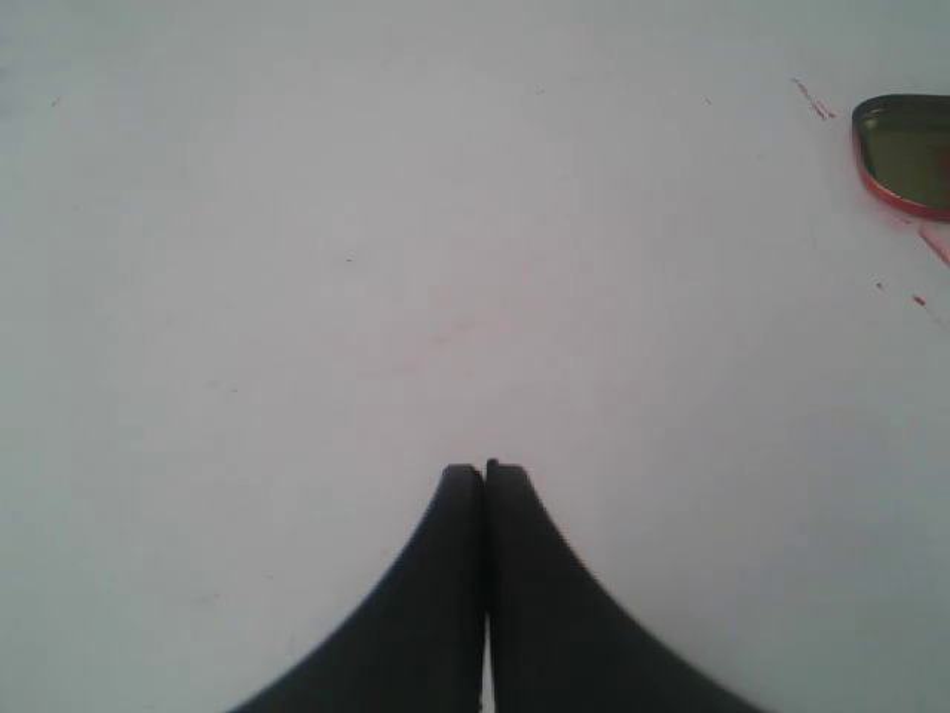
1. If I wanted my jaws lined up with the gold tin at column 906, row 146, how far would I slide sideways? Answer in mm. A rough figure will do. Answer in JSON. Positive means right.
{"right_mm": 214}
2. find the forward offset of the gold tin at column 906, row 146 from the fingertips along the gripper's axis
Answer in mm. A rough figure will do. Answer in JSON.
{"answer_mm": 274}
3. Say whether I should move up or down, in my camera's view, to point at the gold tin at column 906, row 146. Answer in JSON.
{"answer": "up"}
